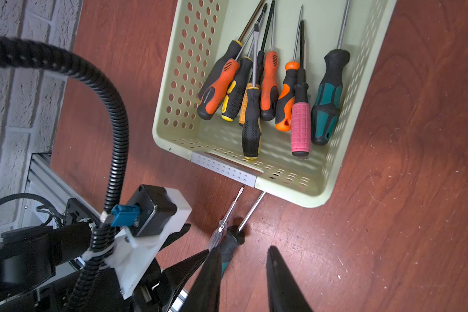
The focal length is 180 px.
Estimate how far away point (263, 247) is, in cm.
26.3
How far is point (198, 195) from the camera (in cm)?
30.6
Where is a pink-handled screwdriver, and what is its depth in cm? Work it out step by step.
Pixel: (301, 113)
Endpoints: (300, 21), (300, 157)
Size in pixels = 157 - 21 = 136 px
True size: about 16.7 cm
Depth = focal length * true size / size in pixels = 180 * 16.7 / 136 = 22.1 cm
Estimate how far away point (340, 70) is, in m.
0.209
